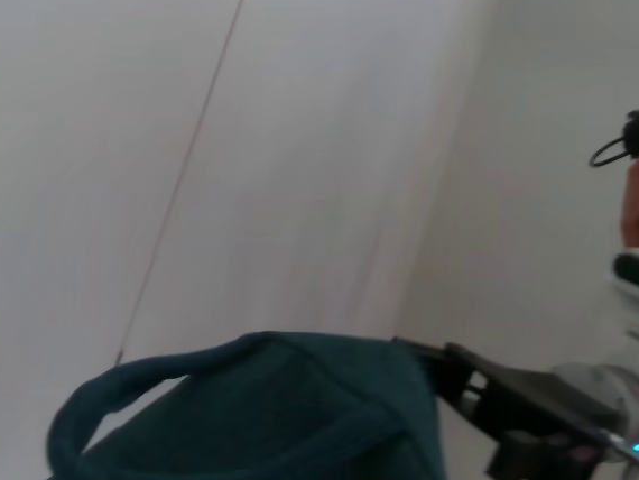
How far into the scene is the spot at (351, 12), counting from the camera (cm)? The spot at (351, 12) sits about 84.8 cm away.
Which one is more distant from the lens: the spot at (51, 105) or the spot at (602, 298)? The spot at (602, 298), I'd say.
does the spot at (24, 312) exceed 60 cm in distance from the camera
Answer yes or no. No
